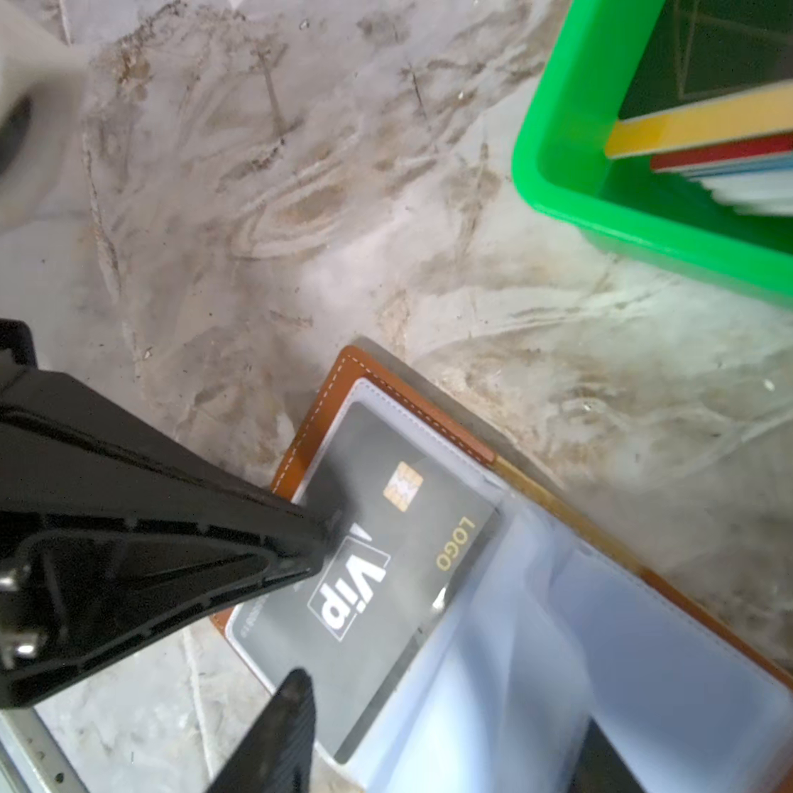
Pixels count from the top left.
Query: Would the hand remain short of the black VIP card at (346, 625) following a 0.08 m forward move along its axis?
Options: No | Yes
Result: No
Query: Looking at this frame, should the TCP go left to align with the black VIP card at (346, 625)?
Options: Yes | No
Result: Yes
